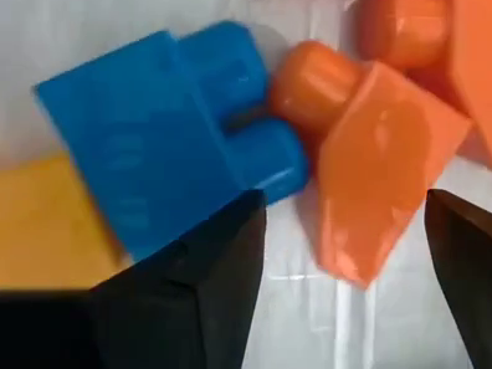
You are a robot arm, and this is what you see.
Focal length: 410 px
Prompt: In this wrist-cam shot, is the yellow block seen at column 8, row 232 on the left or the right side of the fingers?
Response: left

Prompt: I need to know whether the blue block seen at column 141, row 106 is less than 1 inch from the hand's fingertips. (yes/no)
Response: No.

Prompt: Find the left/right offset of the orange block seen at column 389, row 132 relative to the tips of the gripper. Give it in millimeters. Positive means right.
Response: 15

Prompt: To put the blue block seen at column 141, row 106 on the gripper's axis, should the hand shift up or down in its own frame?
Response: up

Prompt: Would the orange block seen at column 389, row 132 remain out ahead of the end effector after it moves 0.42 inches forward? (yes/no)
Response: Yes.

